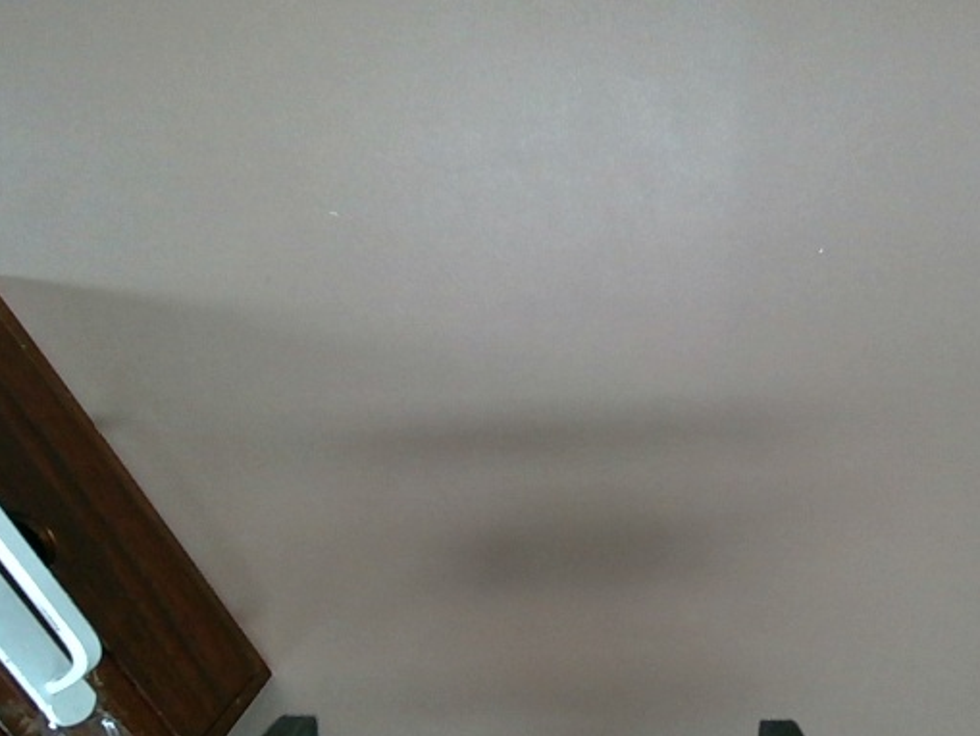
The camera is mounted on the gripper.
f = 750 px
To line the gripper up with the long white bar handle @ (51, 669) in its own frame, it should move 0.277 m left and 0.102 m down.
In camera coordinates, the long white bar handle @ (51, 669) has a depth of 0.400 m.
